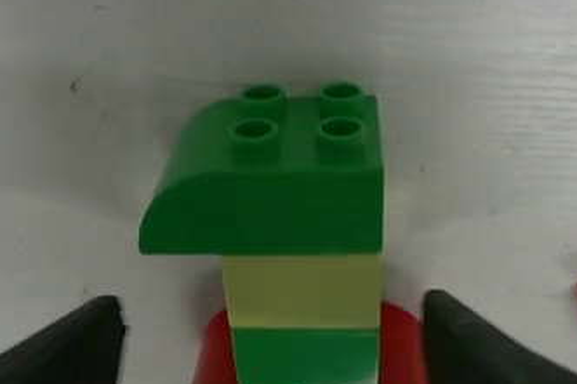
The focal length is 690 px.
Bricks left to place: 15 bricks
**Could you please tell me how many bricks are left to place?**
15 bricks

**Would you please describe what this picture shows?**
A green brick with a curved side sits on a pale yellow brick and another green brick, with red rounded shapes beside the lowest one and dark gripper fingers at the lower edges, over a pale, marked surface.

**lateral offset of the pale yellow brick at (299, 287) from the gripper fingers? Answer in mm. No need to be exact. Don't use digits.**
right by six millimetres

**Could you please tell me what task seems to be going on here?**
The gripper seems to be handling or building a stack of toy bricks.

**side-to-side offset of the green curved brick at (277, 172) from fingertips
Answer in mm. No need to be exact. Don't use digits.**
right by two millimetres

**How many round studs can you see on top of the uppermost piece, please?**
There are four round studs on top of it.

